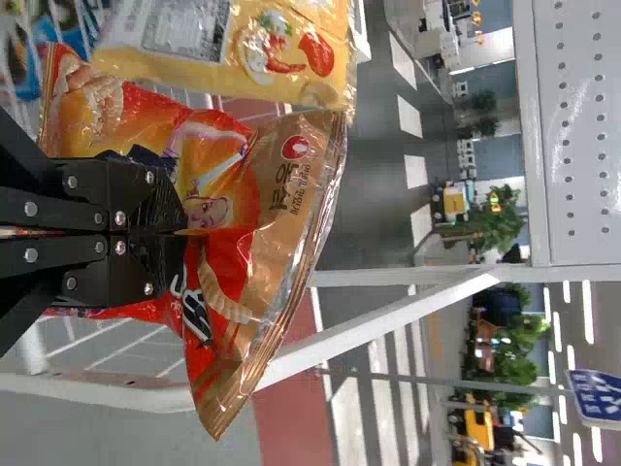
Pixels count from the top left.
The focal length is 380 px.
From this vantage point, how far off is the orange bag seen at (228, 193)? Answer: 19.8 cm
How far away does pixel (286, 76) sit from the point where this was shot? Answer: 33.1 cm
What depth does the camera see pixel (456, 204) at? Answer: 686.1 cm
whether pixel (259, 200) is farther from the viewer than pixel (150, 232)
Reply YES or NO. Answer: YES
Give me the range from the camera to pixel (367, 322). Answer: 25.6 cm
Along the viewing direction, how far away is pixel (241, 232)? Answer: 16.9 cm
